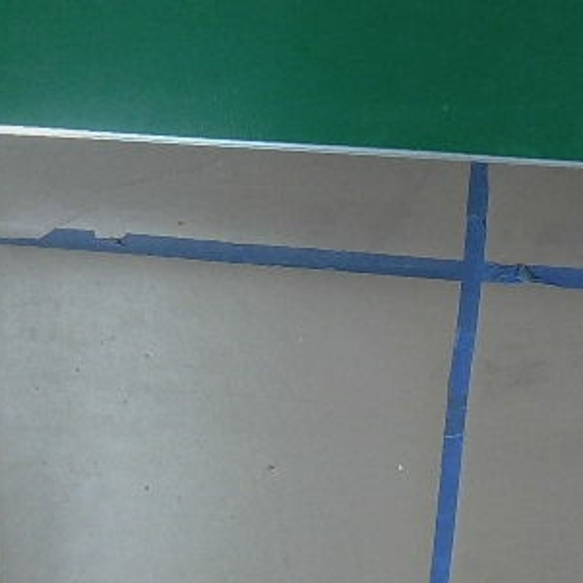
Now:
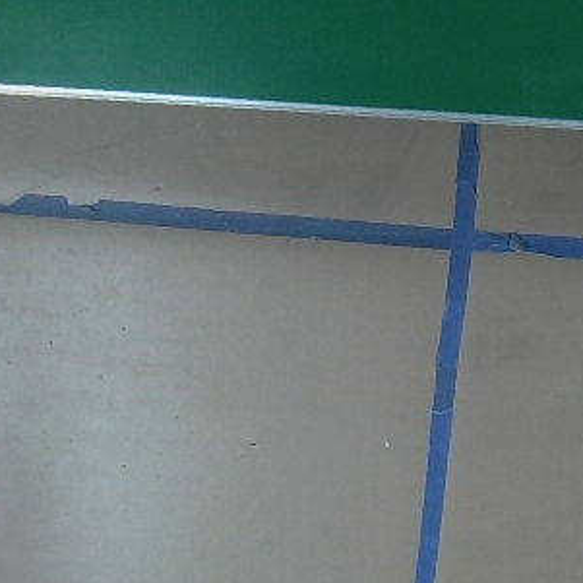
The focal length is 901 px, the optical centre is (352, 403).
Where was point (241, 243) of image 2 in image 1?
[260, 274]
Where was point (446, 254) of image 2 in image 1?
[457, 285]
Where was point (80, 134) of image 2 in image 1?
[108, 172]
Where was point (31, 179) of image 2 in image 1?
[61, 214]
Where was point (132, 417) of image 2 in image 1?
[155, 441]
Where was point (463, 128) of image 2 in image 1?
[472, 166]
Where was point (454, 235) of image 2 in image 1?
[464, 266]
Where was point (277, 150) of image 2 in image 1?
[295, 186]
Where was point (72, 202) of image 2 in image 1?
[100, 236]
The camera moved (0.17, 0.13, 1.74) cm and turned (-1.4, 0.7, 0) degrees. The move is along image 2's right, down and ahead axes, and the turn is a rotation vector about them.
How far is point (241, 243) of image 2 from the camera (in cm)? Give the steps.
Match in image 1: (260, 274)
Lens distortion: small
Without the rotation = (260, 274) rotated by (1.4, -0.7, 0) degrees = (248, 251)
Shift in y = 251 − 243 = 8 px, too small to triangulate
Depth ≈ 43.4 cm
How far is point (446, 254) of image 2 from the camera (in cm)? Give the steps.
Match in image 1: (457, 285)
Lens distortion: small
Without the rotation = (457, 285) rotated by (1.4, -0.7, 0) degrees = (446, 263)
Shift in y = 263 − 254 = 9 px, too small to triangulate
Depth ≈ 43.1 cm
